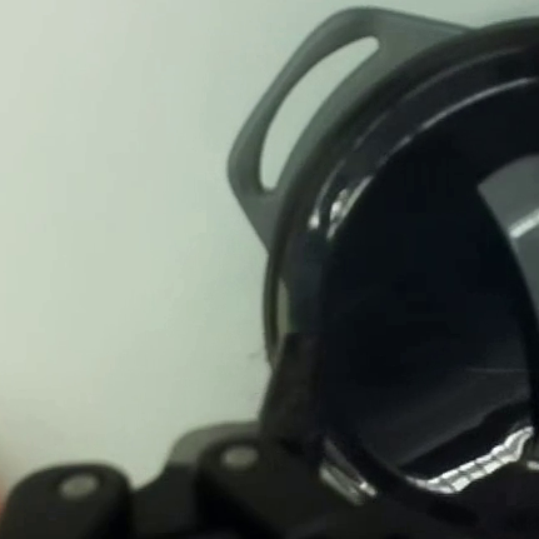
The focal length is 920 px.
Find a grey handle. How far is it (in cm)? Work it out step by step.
Pixel: (405, 34)
Opposite edges: (237, 198), (402, 14)
Span in pixels = √((402 - 237)² + (198 - 14)²) = 247 px
Physical span ≈ 4.8 cm
Distance = focal length · physical span / span in pixels = 920 · 4.8 / 247 = 17.9 cm
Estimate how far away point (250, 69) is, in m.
0.258
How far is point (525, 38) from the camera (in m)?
0.170
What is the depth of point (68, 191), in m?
0.266
